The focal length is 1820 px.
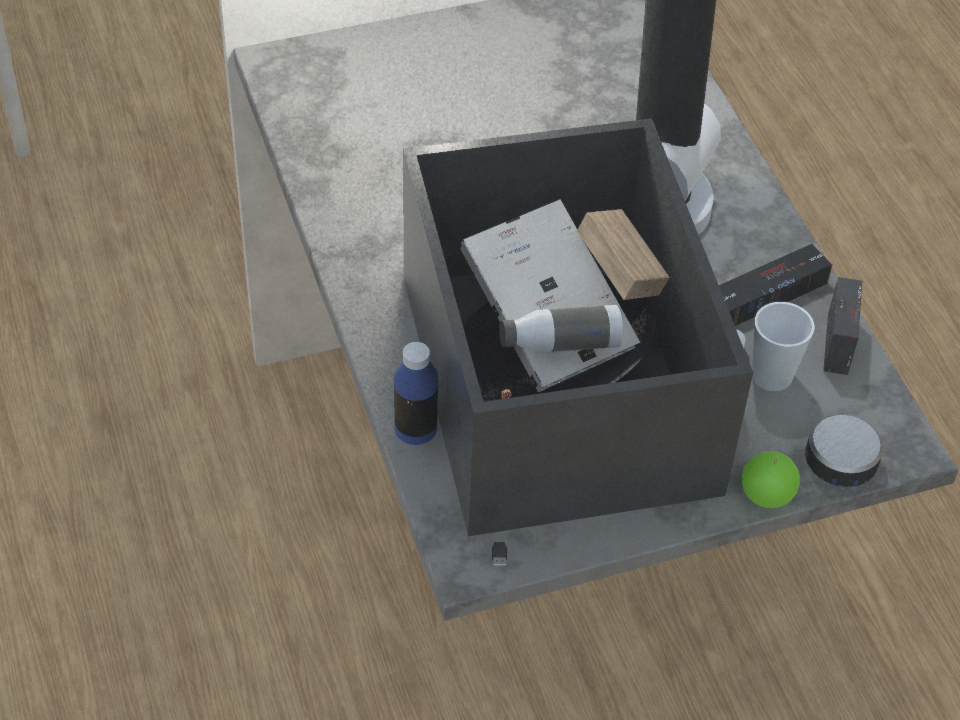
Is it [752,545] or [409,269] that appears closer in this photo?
[409,269]

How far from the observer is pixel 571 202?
87.56 inches

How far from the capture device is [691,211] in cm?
232.5

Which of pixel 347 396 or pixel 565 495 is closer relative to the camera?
pixel 565 495

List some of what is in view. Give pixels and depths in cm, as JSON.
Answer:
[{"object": "box", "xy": [775, 282], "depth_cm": 224.7}, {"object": "book", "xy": [543, 279], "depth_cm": 208.6}]

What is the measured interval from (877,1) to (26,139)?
1.741 meters

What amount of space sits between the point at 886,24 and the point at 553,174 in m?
1.771

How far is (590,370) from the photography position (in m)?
2.110

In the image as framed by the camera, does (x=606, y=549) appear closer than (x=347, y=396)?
Yes

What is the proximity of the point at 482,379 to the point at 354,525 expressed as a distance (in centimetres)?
80.4

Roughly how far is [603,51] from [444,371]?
0.736 m

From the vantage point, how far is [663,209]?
2.119m

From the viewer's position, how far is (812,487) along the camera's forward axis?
2090 mm

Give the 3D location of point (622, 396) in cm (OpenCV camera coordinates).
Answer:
(14.8, 3.8, 189.5)

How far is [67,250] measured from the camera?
127.59 inches

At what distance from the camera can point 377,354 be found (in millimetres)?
2200

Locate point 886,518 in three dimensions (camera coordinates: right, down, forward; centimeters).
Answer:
(65.1, 25.4, 291.6)

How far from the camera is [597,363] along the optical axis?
2.088 m
